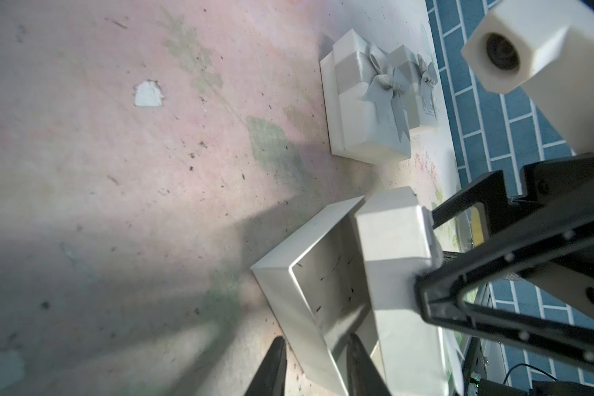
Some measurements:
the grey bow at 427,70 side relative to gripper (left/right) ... Right.
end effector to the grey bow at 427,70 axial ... 8.3 in.
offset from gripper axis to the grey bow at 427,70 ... 4.6 in to the right, then 4.0 in up.
